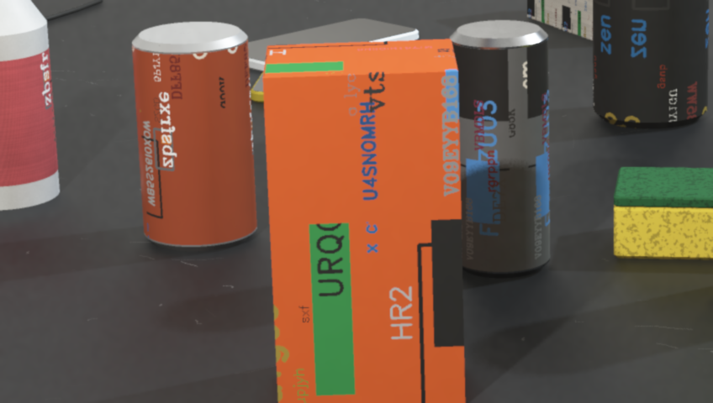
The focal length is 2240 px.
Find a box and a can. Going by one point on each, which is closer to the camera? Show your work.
Box: at (366, 221), depth ≈ 102.3 cm
Can: at (195, 135), depth ≈ 126.4 cm
Depths: 102.3 < 126.4
Closer to the camera: box
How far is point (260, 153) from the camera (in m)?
1.485
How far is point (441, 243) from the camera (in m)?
1.026
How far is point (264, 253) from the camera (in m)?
1.280
